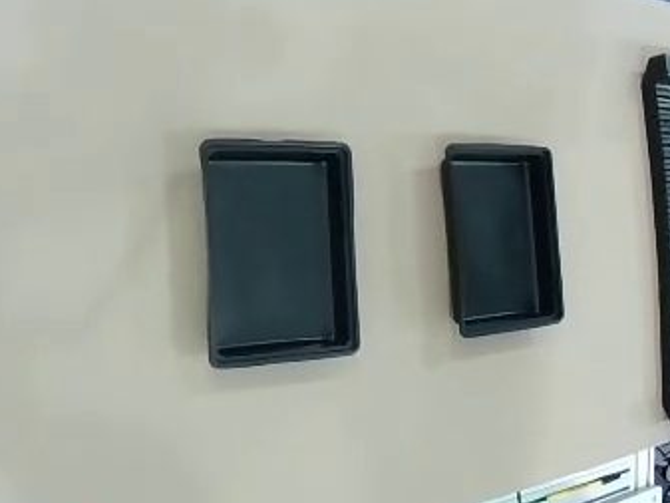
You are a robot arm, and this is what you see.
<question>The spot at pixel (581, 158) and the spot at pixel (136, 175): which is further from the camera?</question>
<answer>the spot at pixel (581, 158)</answer>
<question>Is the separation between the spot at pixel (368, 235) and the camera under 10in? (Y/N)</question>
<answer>N</answer>
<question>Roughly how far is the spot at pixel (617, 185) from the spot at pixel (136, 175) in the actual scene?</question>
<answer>22.1in</answer>
